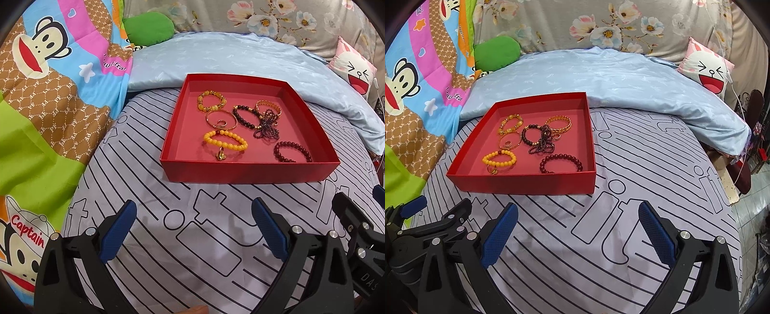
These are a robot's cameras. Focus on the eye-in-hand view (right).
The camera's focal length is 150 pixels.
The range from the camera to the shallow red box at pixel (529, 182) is 7.0 in.
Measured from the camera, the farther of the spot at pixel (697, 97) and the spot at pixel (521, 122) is the spot at pixel (697, 97).
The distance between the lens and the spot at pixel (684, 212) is 6.7 in.
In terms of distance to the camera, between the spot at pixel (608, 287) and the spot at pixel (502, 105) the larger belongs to the spot at pixel (502, 105).
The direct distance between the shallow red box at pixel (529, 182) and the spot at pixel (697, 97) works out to 25.6 in.
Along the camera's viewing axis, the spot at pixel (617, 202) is 7.6 in out.
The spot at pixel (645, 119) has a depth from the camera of 12.8 in.
